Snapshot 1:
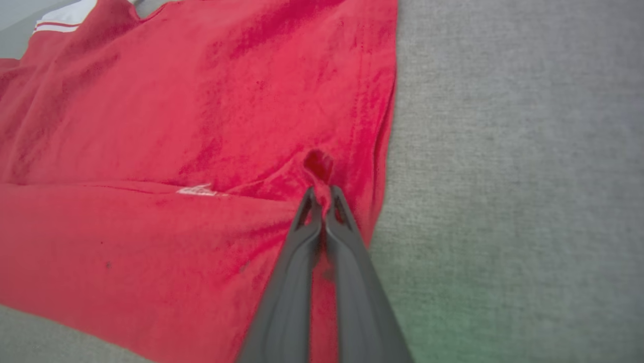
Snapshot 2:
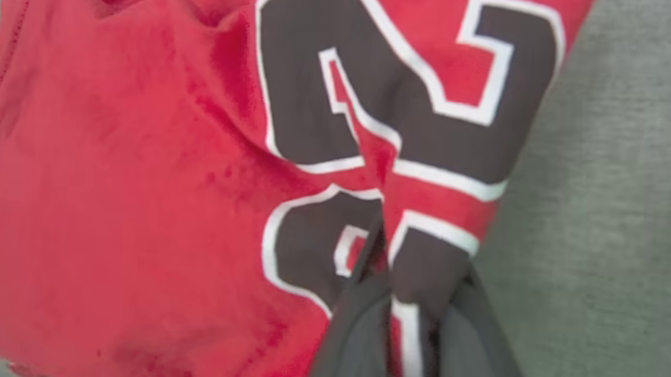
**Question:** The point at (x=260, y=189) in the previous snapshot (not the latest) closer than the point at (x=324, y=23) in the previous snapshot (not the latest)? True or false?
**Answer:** True

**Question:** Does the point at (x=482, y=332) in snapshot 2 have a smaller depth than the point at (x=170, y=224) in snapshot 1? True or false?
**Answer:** True

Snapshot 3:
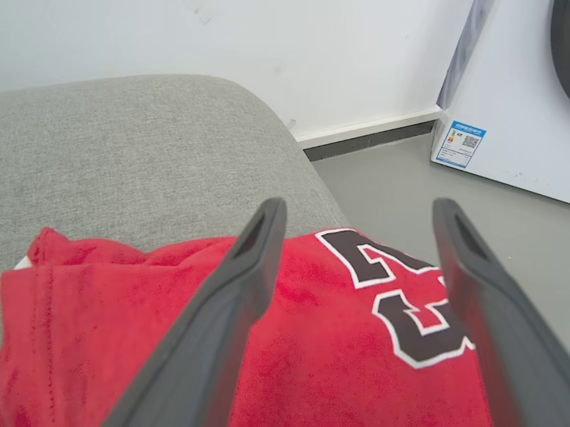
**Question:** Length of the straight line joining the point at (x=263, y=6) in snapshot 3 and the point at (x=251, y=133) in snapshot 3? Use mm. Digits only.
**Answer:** 300

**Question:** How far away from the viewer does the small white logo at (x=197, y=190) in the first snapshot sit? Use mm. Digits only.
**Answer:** 127

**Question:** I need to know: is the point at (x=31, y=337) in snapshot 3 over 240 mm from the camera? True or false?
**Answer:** False

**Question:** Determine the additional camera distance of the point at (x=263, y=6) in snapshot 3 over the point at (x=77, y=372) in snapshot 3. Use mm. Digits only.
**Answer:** 373

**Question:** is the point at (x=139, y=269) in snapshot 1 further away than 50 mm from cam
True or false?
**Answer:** True

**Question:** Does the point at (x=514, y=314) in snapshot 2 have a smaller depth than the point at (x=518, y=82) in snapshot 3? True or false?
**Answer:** True

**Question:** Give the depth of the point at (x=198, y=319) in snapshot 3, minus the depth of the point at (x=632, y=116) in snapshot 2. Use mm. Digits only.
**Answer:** -37

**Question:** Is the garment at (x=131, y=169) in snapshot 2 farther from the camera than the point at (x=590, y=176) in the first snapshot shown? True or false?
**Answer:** True

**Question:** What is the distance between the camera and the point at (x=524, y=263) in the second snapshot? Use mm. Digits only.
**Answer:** 122

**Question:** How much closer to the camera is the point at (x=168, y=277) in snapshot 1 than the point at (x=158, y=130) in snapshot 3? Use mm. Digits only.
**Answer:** 188

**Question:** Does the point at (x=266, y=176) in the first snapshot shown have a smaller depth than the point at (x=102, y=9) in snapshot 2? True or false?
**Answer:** True

